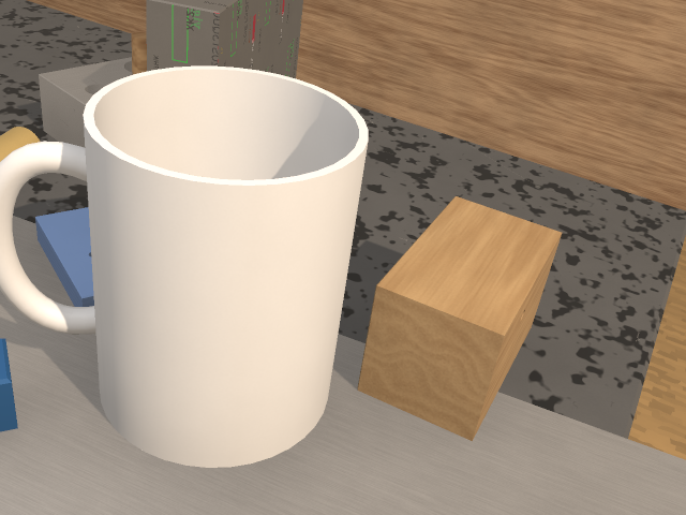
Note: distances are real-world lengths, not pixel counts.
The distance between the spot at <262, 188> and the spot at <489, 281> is 0.12 meters.
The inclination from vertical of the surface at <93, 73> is 90°.
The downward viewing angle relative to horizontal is 33°.
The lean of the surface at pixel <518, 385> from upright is 90°.
